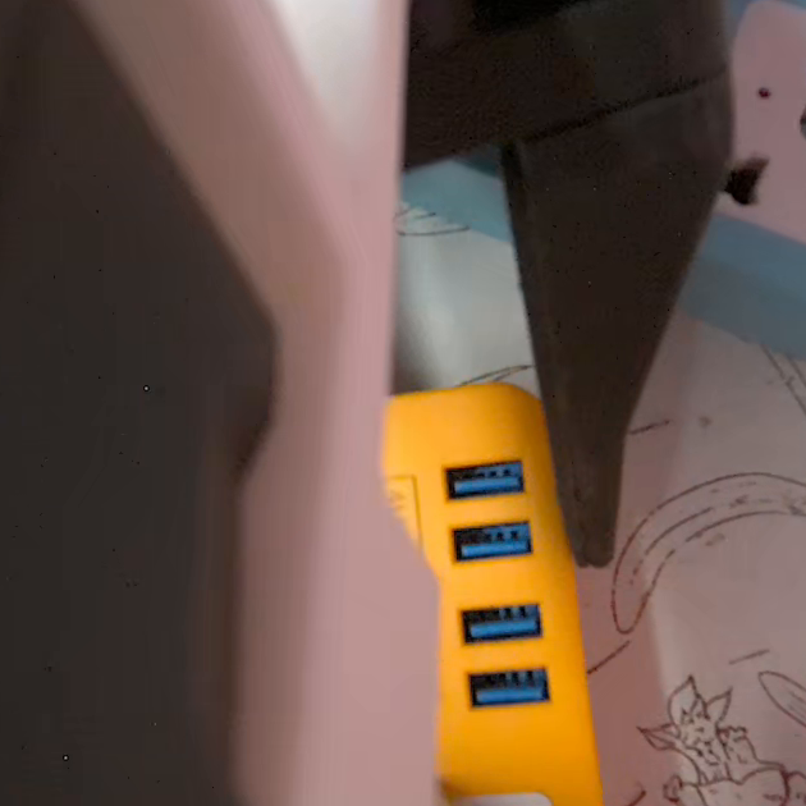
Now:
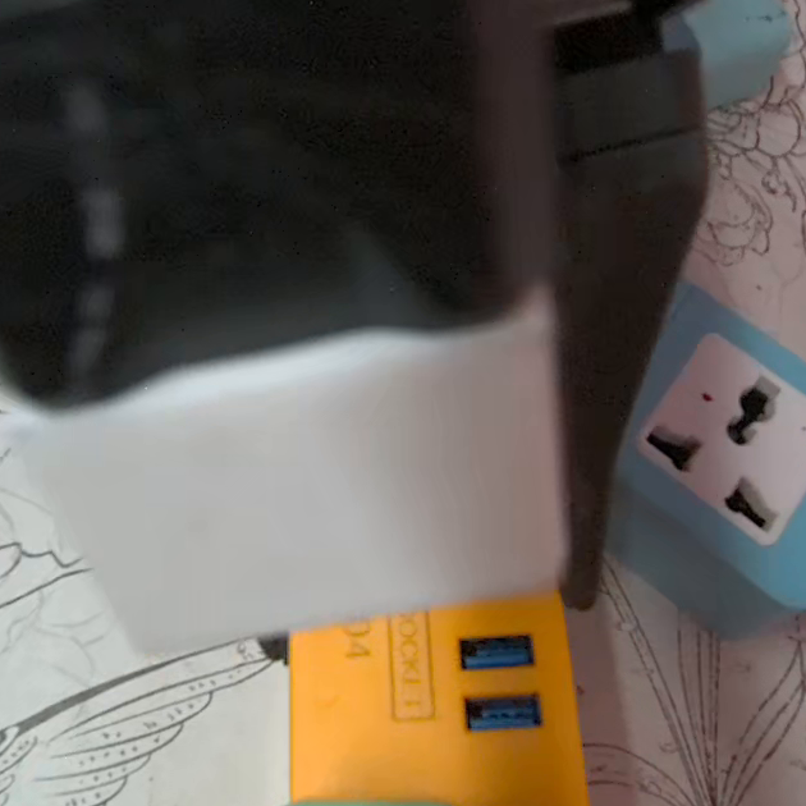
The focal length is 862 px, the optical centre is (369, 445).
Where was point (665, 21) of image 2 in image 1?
moved
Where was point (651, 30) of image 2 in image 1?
moved
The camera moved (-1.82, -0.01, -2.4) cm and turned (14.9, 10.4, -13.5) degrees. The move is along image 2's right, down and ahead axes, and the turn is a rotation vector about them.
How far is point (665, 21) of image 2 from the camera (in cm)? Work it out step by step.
Match in image 1: it moved, so can't triangulate
Depth by eye ~ 11.6 cm
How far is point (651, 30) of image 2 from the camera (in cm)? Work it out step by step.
Match in image 1: it moved, so can't triangulate
Depth by eye ~ 11.4 cm
